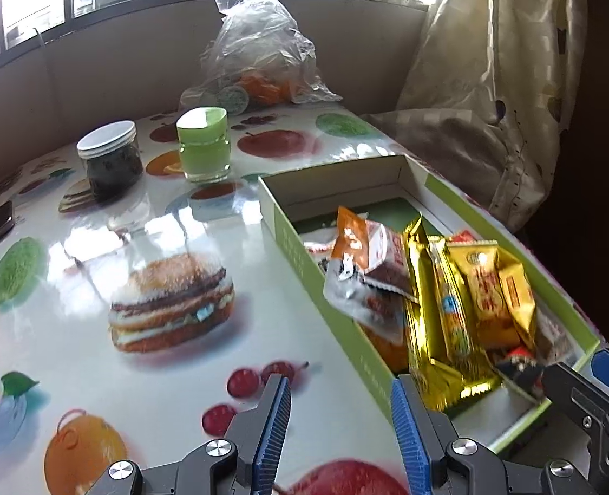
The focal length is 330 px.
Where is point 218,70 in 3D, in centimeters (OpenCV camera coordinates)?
(-13.0, -26.5, 43.4)

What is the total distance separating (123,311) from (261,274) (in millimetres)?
104

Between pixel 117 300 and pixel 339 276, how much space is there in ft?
0.525

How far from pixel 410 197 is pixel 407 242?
4.47 inches

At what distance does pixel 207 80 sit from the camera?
0.448 metres

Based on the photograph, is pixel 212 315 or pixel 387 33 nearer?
pixel 212 315

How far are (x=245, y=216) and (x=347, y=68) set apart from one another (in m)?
0.515

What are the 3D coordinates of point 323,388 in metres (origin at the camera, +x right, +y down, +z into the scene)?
(0.010, 0.077, 0.173)

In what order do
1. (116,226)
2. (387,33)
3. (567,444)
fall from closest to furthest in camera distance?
(567,444) → (116,226) → (387,33)

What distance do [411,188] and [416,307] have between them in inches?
6.60

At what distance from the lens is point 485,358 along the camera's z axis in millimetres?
162

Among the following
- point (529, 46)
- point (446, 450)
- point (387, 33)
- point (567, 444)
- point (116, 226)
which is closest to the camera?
point (446, 450)

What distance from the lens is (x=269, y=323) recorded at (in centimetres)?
20.4

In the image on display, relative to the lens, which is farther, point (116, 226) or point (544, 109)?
point (544, 109)

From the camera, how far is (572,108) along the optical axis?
0.461 metres

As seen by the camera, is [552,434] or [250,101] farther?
[250,101]

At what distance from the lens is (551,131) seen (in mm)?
491

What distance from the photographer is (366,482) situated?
0.133 m

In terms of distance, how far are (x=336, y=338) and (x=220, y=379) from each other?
7.4 centimetres

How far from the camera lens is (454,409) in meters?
0.159

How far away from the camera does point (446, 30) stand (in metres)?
0.570

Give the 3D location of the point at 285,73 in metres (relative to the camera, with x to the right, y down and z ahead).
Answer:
(-0.033, -0.252, 0.434)

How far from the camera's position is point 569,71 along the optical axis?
42.0 cm
